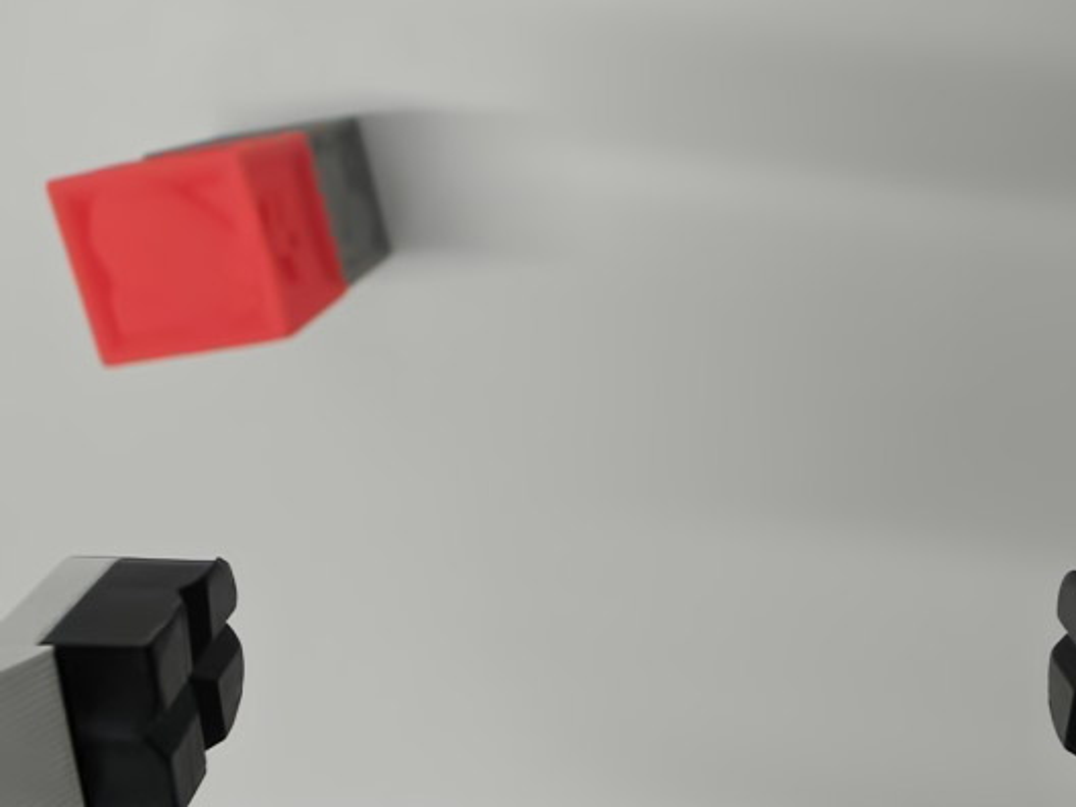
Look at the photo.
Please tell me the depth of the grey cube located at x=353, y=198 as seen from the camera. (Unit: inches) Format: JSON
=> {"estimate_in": 14.4}
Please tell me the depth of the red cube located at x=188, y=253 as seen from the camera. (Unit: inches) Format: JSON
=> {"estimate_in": 11.3}
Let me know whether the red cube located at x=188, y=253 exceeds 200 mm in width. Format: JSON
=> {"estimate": false}
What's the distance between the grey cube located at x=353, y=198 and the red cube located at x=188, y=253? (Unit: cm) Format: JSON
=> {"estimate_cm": 8.5}
